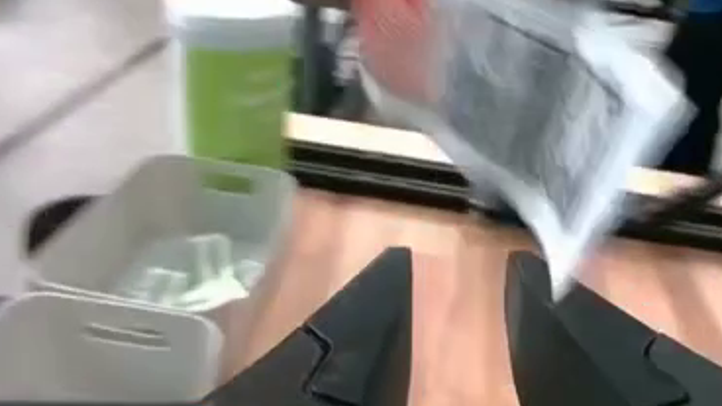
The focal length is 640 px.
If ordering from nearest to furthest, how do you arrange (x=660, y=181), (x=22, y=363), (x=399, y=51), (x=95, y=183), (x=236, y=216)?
(x=399, y=51) → (x=22, y=363) → (x=236, y=216) → (x=660, y=181) → (x=95, y=183)

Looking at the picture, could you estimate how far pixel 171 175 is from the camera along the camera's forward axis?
58.8 centimetres

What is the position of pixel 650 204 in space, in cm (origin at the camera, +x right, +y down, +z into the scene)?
(31.9, 0.2, 67.6)

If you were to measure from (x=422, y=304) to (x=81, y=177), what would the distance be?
2101 millimetres

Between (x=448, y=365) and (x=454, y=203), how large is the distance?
0.783 feet

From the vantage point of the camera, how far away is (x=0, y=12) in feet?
12.647

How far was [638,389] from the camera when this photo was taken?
61 mm

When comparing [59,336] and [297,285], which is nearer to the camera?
[59,336]

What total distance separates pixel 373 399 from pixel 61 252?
457 millimetres

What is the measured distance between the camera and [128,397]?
0.446 meters

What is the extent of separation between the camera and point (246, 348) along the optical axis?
19.77 inches

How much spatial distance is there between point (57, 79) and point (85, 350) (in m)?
3.003

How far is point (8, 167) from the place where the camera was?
2.378 m

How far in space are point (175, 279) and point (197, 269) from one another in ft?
0.065

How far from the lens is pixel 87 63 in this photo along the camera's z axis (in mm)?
3290

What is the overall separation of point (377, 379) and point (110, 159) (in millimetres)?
2605

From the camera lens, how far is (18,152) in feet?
8.148

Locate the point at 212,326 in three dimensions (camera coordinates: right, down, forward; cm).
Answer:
(-9.1, 7.6, 40.4)

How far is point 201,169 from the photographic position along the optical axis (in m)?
0.589

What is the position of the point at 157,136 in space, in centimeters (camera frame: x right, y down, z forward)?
(-83.6, -28.0, 269.7)

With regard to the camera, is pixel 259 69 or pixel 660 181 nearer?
pixel 259 69

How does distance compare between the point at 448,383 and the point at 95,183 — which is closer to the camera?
the point at 448,383

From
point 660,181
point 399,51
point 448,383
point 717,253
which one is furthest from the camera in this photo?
point 660,181
